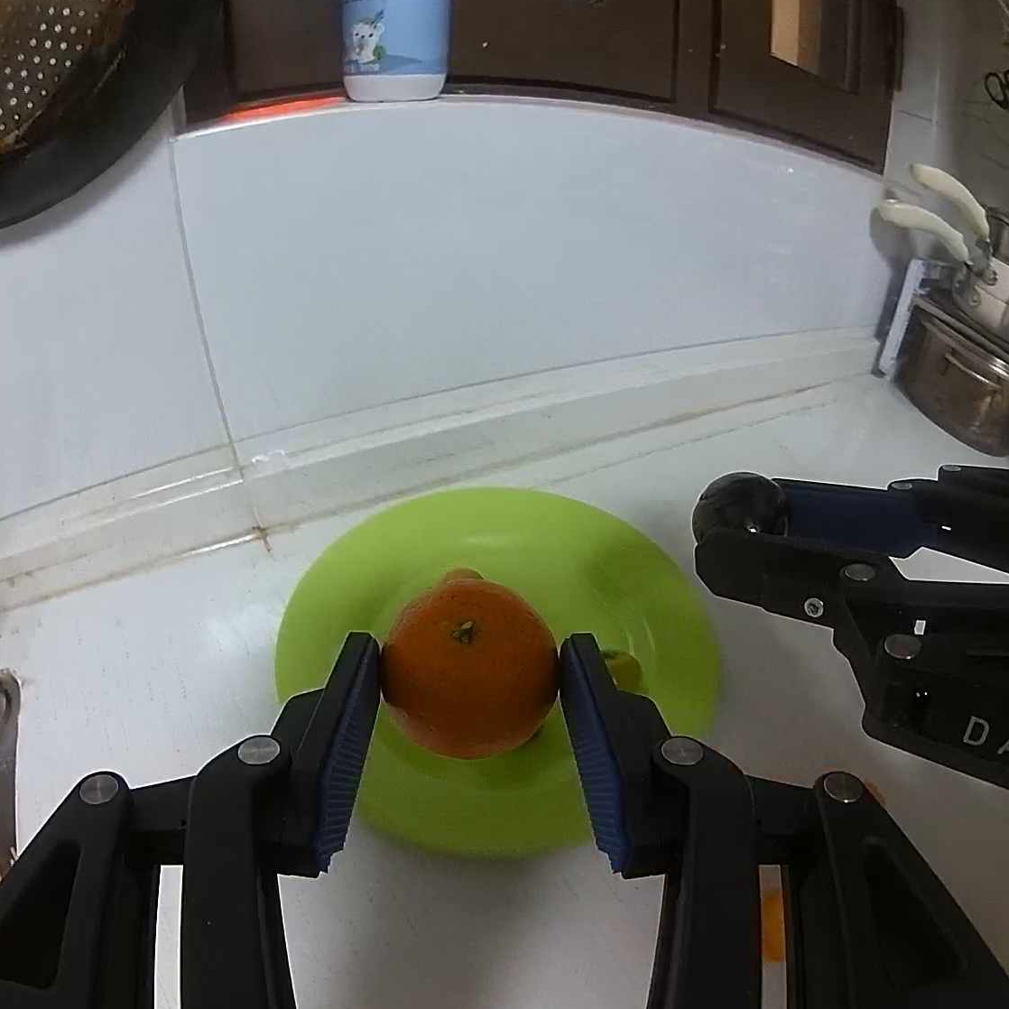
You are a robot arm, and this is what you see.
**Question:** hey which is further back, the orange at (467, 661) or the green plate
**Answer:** the green plate

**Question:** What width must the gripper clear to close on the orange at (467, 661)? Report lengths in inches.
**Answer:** roughly 1.5 inches

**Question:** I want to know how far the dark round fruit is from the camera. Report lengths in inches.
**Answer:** roughly 5.4 inches

